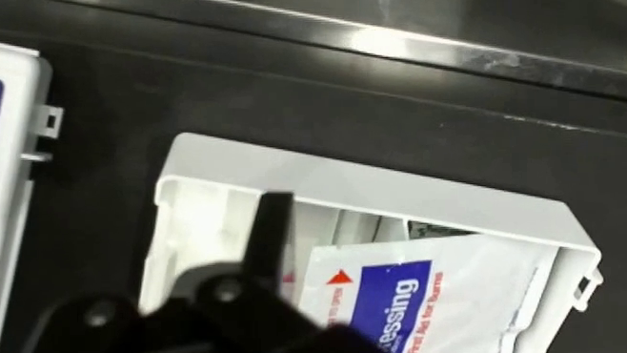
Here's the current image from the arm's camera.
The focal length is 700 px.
depth of point <157, 82>:
30.9 cm.
distant one of point <355, 336>, point <593, 81>:
Point <593, 81>.
distance point <479, 319> to point <259, 158>:
13.0 cm.
